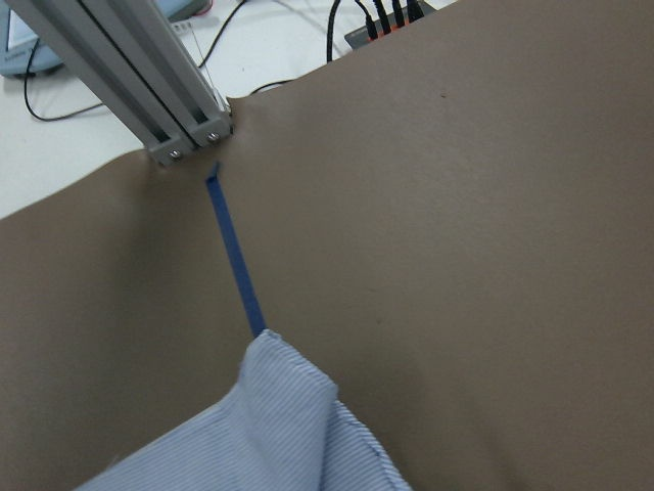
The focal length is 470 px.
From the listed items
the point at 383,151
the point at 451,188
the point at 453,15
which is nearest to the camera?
the point at 451,188

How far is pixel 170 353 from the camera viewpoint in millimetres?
320

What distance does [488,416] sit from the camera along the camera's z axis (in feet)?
0.86

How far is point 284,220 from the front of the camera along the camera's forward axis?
34.0cm

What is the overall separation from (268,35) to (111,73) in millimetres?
310

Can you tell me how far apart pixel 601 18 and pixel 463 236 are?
202mm

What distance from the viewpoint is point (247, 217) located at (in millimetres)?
348

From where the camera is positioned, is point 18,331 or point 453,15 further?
point 453,15

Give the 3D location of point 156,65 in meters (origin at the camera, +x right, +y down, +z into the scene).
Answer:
(-0.110, -0.114, 0.302)

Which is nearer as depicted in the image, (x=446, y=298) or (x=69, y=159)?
(x=446, y=298)

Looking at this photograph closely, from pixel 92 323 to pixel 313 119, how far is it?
0.22 metres

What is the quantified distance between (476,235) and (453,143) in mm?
73

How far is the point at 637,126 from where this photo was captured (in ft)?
1.02

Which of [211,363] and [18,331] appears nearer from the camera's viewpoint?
[211,363]

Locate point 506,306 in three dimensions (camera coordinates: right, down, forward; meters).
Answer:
(0.107, 0.037, 0.284)

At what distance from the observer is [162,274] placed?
0.34 m

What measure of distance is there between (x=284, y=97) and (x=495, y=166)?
0.17 metres

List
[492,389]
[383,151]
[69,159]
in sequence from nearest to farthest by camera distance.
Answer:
[492,389] < [383,151] < [69,159]

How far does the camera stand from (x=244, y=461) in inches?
11.05

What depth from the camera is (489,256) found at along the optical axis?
0.30 meters

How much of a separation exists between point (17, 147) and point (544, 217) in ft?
1.98

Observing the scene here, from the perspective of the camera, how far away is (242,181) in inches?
14.20

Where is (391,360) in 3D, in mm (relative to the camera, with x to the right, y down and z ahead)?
(39, 71, 287)
